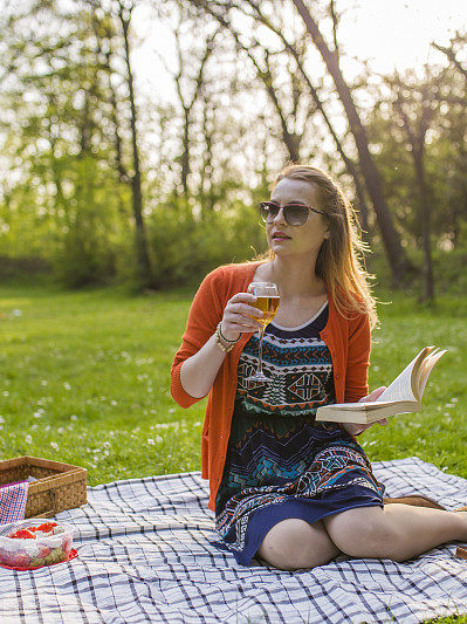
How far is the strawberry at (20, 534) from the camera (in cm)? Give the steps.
Edge pixels: (7, 535), (35, 533)
True span ≈ 13.2 cm
Span in the image = √((35 − 7)² + (535 − 533)²) = 28 px
Focal length ≈ 650 px
Depth = focal length × true span / span in the image = 650 × 13.2 / 28 = 306.4 cm
